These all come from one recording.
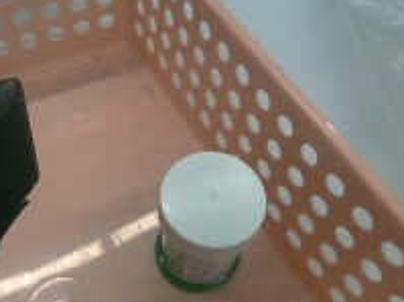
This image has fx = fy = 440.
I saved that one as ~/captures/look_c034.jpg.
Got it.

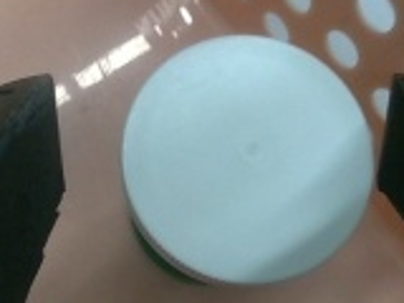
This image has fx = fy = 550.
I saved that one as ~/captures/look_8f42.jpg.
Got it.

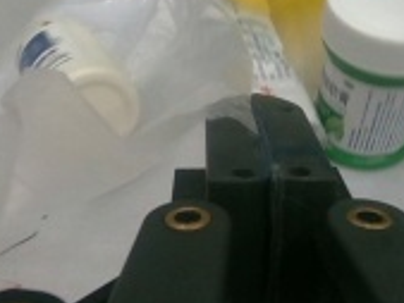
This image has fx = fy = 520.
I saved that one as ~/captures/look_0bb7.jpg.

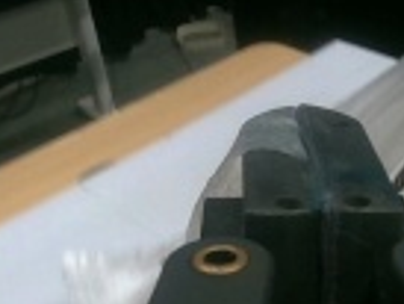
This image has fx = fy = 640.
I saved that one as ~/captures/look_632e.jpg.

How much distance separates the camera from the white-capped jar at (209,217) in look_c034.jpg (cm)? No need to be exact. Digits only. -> 16
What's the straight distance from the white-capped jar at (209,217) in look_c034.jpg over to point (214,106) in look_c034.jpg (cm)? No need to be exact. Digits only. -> 7
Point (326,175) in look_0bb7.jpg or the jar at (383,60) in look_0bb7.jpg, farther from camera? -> jar at (383,60) in look_0bb7.jpg
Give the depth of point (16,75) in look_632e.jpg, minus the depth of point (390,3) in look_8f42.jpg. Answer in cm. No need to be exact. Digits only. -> 177
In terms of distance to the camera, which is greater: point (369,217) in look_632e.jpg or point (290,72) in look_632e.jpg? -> point (290,72) in look_632e.jpg
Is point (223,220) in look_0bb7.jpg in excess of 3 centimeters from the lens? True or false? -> true
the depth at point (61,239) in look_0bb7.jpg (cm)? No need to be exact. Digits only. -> 17
